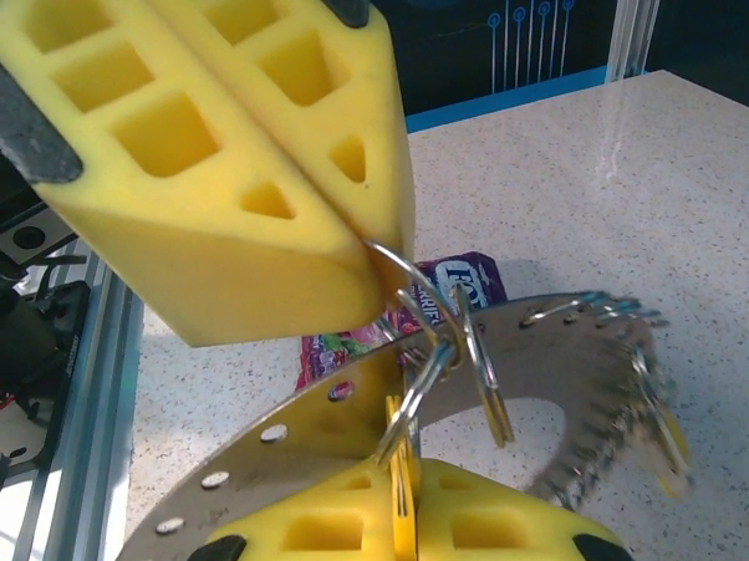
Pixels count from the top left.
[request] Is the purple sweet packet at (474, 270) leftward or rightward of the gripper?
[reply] right
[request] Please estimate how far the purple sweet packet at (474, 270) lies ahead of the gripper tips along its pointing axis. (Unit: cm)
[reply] 28.9 cm
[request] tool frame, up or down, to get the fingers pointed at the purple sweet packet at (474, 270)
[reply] down
